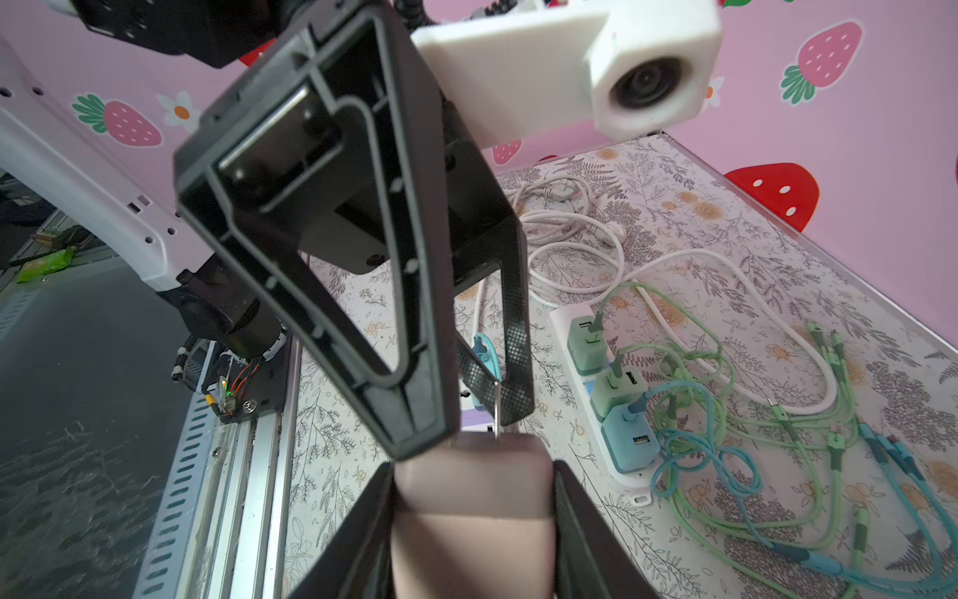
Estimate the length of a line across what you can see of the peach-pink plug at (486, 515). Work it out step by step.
True size ≈ 3.9 cm
Edges: (394, 515), (552, 515)
Size in pixels = 552 − 394 = 158 px
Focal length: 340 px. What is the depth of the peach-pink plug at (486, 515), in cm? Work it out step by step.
Depth = focal length × true size ÷ size in pixels = 340 × 3.9 ÷ 158 = 8.4 cm
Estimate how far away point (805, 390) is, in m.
0.354
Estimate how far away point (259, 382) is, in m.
0.419
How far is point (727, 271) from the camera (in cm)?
45.9
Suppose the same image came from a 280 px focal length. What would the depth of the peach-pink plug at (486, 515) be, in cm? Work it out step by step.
Depth = focal length × true size ÷ size in pixels = 280 × 3.9 ÷ 158 = 6.9 cm
